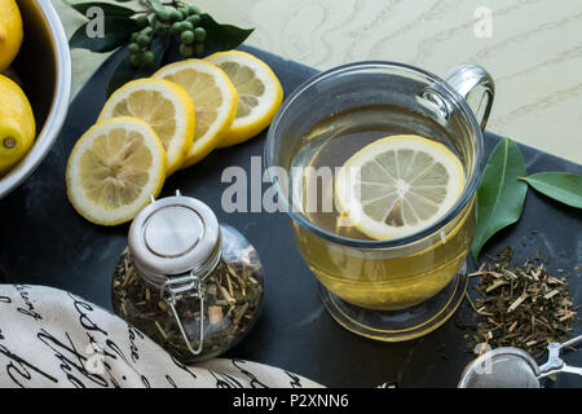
How far is the stack of lemon slices from me, looking through this camera, in mm? Tell me briefly.

Around 670 millimetres.

What's the depth to the pile of dried tea leaves at column 521, row 304, in mm? Answer in a sentence.

That's 615 millimetres.

Ranking the surface at column 45, row 256 and the clear glass mug by distance from the camera, which comes out farther? Tell me briefly.

Looks like the surface at column 45, row 256.

